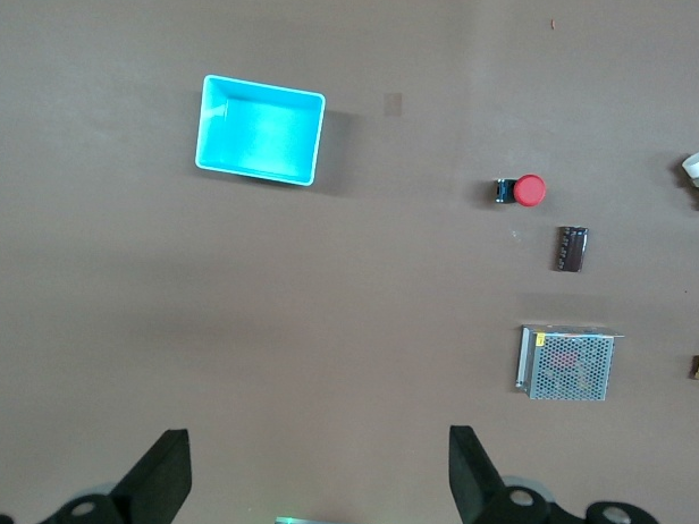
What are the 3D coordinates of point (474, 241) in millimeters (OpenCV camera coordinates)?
(174, -29, 611)

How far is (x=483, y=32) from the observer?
1.870ft

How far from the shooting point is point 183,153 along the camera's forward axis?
0.59m

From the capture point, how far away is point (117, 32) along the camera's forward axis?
0.57 meters

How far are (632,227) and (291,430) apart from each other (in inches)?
22.45

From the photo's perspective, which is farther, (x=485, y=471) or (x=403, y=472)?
(x=403, y=472)

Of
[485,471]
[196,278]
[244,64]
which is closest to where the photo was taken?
[485,471]

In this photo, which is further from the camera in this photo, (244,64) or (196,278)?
(196,278)

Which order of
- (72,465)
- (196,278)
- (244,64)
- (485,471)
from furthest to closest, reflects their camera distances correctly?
(72,465) > (196,278) > (244,64) > (485,471)

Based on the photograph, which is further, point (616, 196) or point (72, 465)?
point (72, 465)

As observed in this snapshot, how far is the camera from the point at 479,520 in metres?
0.10

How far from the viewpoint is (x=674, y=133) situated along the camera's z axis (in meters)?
0.59

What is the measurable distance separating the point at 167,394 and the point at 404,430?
35.7 cm

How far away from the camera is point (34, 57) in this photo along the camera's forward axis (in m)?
0.57

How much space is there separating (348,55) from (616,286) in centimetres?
49.0

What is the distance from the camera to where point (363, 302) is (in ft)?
2.04

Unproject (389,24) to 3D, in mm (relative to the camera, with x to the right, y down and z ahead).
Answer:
(52, -306, 569)

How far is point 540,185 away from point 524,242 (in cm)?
10.4

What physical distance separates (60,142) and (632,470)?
37.72 inches

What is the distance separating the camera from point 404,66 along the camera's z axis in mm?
577

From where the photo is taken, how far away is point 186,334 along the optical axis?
24.73 inches

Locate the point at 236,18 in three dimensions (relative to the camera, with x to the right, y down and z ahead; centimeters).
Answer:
(-14.5, -31.2, 56.7)

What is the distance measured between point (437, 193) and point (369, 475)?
436 millimetres
